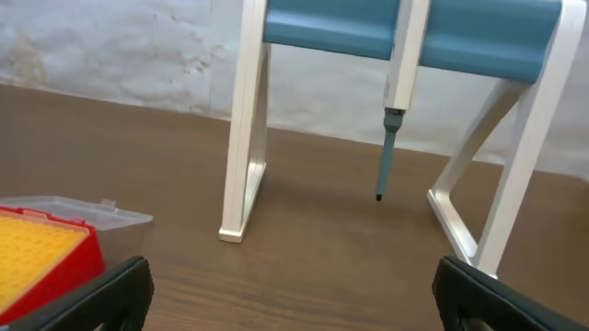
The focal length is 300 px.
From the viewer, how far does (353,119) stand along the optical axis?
1.988 ft

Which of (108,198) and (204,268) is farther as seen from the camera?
(108,198)

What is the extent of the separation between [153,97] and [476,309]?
2.193 feet

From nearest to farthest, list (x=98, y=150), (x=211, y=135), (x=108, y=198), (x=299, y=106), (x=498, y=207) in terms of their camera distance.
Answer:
(x=498, y=207) → (x=108, y=198) → (x=98, y=150) → (x=211, y=135) → (x=299, y=106)

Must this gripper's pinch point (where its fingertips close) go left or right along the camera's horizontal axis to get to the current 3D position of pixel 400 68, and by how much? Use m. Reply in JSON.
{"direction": "right", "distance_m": 0.097}

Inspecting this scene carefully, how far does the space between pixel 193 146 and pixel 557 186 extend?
26.51 inches

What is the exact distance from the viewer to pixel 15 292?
19.5 centimetres

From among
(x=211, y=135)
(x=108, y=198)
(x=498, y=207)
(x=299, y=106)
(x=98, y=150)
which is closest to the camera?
(x=498, y=207)

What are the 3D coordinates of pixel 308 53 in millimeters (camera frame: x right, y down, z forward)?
(29, -211, 558)

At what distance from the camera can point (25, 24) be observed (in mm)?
587

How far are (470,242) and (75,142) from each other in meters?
0.588

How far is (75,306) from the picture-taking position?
6.8cm

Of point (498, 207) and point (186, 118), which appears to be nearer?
point (498, 207)

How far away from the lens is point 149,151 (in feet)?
1.589

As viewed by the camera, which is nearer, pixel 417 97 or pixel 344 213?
pixel 344 213

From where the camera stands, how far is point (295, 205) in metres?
0.413

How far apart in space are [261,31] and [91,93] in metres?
0.536

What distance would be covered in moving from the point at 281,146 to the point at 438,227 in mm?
292

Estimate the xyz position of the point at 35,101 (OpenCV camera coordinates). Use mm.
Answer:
(-506, -130, 588)

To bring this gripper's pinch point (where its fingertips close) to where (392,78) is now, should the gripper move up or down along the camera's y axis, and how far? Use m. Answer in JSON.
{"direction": "up", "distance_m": 0.117}

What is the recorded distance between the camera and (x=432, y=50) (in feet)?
0.915

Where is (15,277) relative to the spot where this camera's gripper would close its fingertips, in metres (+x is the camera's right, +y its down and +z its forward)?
(-0.192, 0.041, 0.110)

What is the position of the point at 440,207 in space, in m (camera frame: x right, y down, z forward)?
(0.207, 0.056, 0.422)

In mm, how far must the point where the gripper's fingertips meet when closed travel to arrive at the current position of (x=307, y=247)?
256

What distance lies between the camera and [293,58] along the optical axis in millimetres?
564

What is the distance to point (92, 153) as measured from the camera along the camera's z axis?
1.501 feet

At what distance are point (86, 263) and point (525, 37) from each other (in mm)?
425
